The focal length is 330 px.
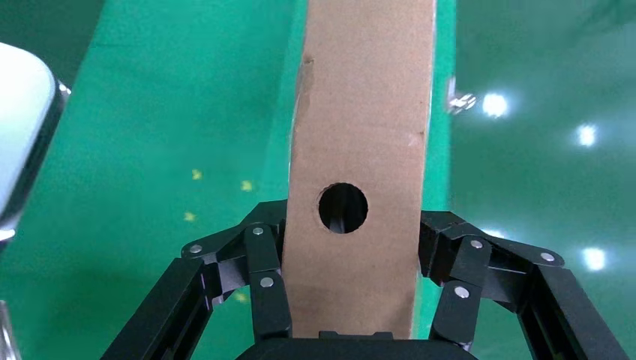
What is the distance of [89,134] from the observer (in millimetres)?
420

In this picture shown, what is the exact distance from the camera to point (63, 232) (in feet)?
1.29

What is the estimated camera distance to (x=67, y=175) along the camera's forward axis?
405 mm

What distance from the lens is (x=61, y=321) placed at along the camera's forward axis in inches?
14.82

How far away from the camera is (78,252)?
0.39 metres

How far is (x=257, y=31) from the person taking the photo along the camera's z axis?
0.50 m

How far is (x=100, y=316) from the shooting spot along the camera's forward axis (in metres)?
0.39
